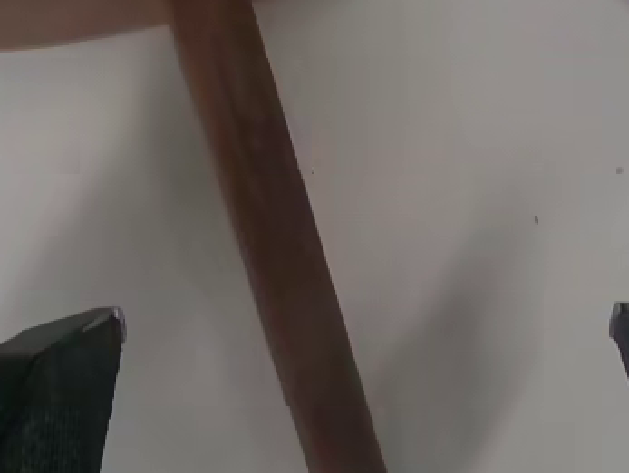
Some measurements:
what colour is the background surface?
it's a pale grey or off-white.
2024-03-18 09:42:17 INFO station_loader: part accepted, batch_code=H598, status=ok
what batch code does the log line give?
the batch code is H598.
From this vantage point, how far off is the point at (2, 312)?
approx. 14.3 centimetres
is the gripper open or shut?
it's open, with its two fingers well apart.
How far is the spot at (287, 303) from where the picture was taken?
approx. 10.9 centimetres
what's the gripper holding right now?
nothing
